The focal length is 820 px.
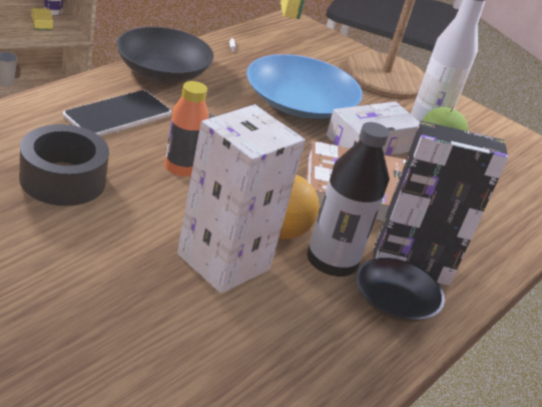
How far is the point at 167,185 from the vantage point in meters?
1.050

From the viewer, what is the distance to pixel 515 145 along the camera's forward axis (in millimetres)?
1326

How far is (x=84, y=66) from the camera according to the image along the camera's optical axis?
9.325 feet

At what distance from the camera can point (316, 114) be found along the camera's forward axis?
1216mm

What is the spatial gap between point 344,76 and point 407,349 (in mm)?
563

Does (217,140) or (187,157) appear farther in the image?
(187,157)

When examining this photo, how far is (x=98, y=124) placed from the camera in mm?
1117

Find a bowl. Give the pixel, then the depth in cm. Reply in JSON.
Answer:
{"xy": [303, 85], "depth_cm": 133.9}

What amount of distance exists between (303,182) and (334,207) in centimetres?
7.2

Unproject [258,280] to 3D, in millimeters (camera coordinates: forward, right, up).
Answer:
(941, -14, -88)

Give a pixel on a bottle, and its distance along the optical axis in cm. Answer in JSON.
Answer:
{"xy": [185, 128], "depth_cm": 103.2}

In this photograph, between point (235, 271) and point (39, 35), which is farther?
point (39, 35)

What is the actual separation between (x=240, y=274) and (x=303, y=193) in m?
0.128

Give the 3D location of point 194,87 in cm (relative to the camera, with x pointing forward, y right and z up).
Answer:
(102.2, -9.5, 14.4)

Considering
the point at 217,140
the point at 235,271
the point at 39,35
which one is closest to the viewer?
the point at 217,140

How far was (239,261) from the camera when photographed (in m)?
0.898

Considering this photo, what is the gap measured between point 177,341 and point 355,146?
0.284 metres

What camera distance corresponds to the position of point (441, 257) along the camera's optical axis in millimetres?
983

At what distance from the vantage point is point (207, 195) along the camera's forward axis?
2.862ft
